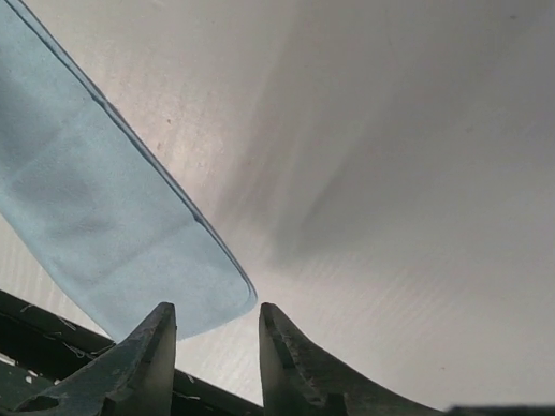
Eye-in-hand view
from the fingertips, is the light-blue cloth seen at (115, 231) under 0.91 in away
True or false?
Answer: false
